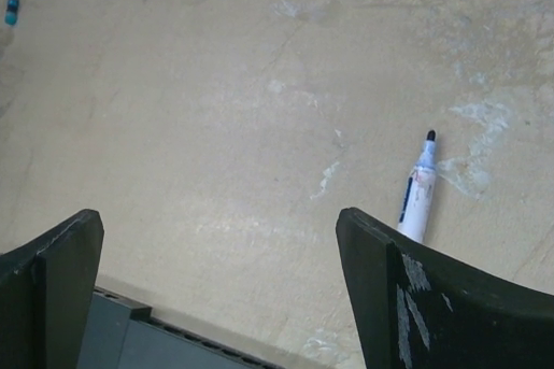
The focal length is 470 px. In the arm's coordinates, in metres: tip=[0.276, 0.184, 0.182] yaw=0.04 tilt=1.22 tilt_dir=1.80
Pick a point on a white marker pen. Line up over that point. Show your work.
White marker pen: pixel (417, 195)
Spot straight below the gripper: (346, 272)
Offset right in the image ≈ 0.049 m
Offset up in the image ≈ 0.040 m
Image right, in the arm's axes = (cos(yaw), sin(yaw)) = (cos(0.04), sin(0.04)) = (0.999, 0.040)
Image up, in the arm's axes = (-sin(yaw), cos(yaw)) = (-0.040, 0.999)
Move = offset right × image right + offset up × image up = 0.049 × (0.999, 0.040) + 0.040 × (-0.040, 0.999) = (0.047, 0.042) m
Goal = tip + move = (0.276, 0.184) + (0.047, 0.042) = (0.323, 0.226) m
Length of the move = √(0.047² + 0.042²) = 0.063 m
Lined up already (within 0.02 m)? 0.063 ≥ 0.02, so no
